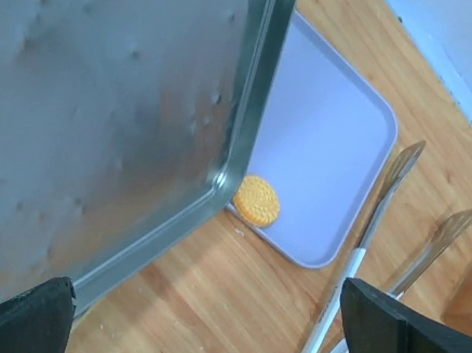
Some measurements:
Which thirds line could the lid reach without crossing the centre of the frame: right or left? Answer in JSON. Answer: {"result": "left"}
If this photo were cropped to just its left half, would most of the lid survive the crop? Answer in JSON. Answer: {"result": "yes"}
